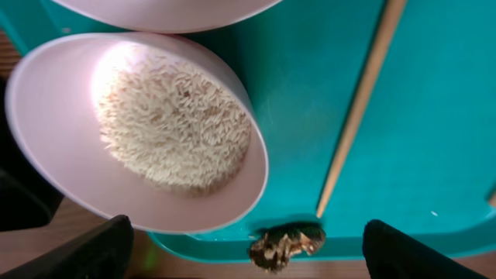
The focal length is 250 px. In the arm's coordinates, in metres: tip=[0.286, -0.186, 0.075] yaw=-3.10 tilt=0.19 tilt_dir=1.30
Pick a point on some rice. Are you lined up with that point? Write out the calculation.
Rice: pixel (174, 120)
Going straight down, the gripper lands at: (252, 150)
Gap right in the picture ≈ -0.046 m
Gap up in the picture ≈ 0.007 m
Picture right, in the arm's axes = (cos(yaw), sin(yaw)) = (cos(-3.10), sin(-3.10)) = (-0.999, -0.042)
Picture up, in the arm's axes = (-sin(yaw), cos(yaw)) = (0.042, -0.999)
Move = gap right · picture right + gap up · picture up = -0.046 · (-0.999, -0.042) + 0.007 · (0.042, -0.999) = (0.046, -0.005) m
Goal = tip + move = (0.286, -0.186) + (0.046, -0.005) = (0.332, -0.191) m
Length of the move = √(0.046² + (-0.005)²) = 0.046 m
Lined up (within 0.02 m)? 0.046 ≥ 0.02, so no
